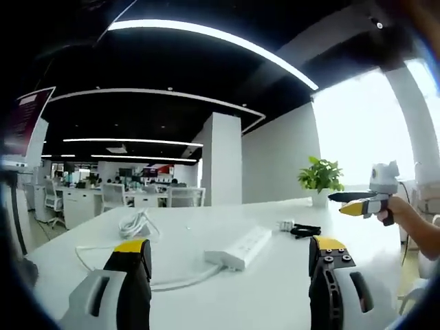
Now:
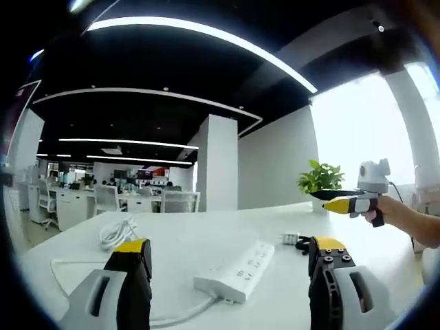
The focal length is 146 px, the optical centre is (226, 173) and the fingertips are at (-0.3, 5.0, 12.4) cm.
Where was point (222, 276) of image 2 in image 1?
[226, 248]
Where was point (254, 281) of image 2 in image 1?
[253, 253]
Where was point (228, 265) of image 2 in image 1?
[231, 241]
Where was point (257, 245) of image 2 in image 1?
[257, 229]
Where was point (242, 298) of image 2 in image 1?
[242, 265]
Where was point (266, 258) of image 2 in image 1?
[264, 238]
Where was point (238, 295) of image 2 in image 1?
[239, 263]
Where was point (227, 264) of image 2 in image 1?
[230, 241]
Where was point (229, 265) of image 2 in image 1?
[232, 241]
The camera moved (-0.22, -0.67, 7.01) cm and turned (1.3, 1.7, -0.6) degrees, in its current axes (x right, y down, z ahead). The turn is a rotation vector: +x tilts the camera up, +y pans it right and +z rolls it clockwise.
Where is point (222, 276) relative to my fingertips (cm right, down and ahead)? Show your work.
Match in image 1: (226, 248)
Lens distortion: too large to triangulate
Depth ≈ 18.6 cm
Right of the camera ≈ -0.6 cm
Down from the camera ≈ 15.8 cm
Offset = (right, down, depth) − fingertips = (-0.6, 15.8, 18.6) − (-0.3, 5.0, 12.4) = (-0.3, 10.8, 6.2) cm
Between the fingers? no
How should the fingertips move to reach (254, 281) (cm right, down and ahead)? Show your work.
Match in image 1: (253, 253)
Lens distortion: too large to triangulate
Depth ≈ 18.8 cm
Right of the camera ≈ 4.6 cm
Down from the camera ≈ 17.6 cm
Offset = (right, down, depth) − fingertips = (4.6, 17.6, 18.8) − (-0.3, 5.0, 12.4) = (4.9, 12.6, 6.4) cm
Between the fingers? no
